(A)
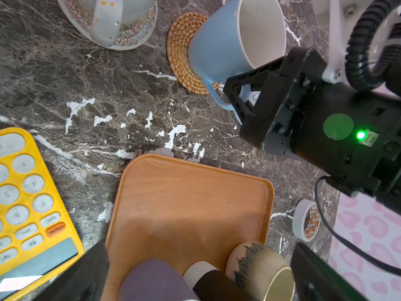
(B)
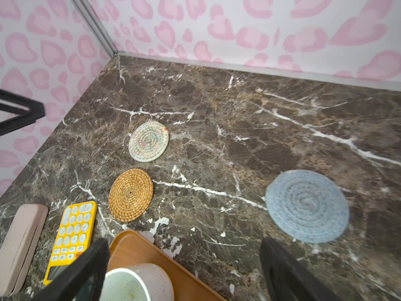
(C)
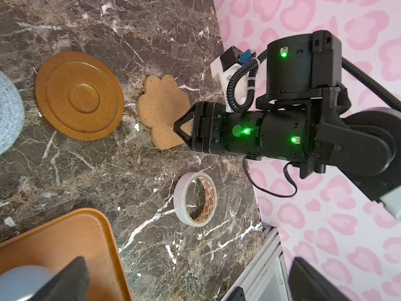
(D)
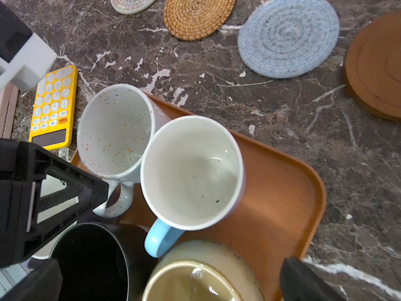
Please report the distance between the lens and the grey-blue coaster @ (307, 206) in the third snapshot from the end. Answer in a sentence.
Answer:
The distance between the lens and the grey-blue coaster @ (307, 206) in the third snapshot from the end is 280 millimeters.
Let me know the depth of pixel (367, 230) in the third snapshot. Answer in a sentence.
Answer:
Pixel (367, 230) in the third snapshot sits 504 millimeters from the camera.
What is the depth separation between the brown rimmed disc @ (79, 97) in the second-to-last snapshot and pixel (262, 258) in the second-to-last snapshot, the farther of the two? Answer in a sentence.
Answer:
How much farther pixel (262, 258) in the second-to-last snapshot is than the brown rimmed disc @ (79, 97) in the second-to-last snapshot from the camera: 304 millimeters.
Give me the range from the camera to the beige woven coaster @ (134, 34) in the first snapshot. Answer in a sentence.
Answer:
From where the picture was taken, the beige woven coaster @ (134, 34) in the first snapshot is about 224 millimeters away.
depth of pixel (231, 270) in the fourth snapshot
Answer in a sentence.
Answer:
Pixel (231, 270) in the fourth snapshot lies at roughly 183 millimeters from the camera.
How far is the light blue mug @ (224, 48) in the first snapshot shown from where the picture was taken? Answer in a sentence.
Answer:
The light blue mug @ (224, 48) in the first snapshot shown sits 197 millimeters from the camera.
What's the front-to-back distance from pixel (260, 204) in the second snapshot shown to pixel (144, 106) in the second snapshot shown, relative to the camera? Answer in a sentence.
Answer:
Pixel (144, 106) in the second snapshot shown is more remote from the camera than pixel (260, 204) in the second snapshot shown by 163 millimeters.
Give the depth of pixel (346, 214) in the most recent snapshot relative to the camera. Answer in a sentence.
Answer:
From where the picture was taken, pixel (346, 214) in the most recent snapshot is about 247 millimeters away.
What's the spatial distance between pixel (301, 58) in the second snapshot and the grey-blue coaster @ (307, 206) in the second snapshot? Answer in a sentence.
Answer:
Measured point to point, pixel (301, 58) in the second snapshot and the grey-blue coaster @ (307, 206) in the second snapshot are 302 millimeters apart.
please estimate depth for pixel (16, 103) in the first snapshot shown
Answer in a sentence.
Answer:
The photo places pixel (16, 103) in the first snapshot shown at a depth of 178 millimeters.
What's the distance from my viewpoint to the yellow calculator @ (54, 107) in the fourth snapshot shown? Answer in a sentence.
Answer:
The estimated depth of the yellow calculator @ (54, 107) in the fourth snapshot shown from the camera is 344 millimeters.
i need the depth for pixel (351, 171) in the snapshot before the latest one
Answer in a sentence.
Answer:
Looking through the camera, pixel (351, 171) in the snapshot before the latest one is about 188 millimeters away.
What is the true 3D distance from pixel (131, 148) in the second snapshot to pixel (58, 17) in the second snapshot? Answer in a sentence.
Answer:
distance from pixel (131, 148) in the second snapshot to pixel (58, 17) in the second snapshot is roughly 481 millimeters
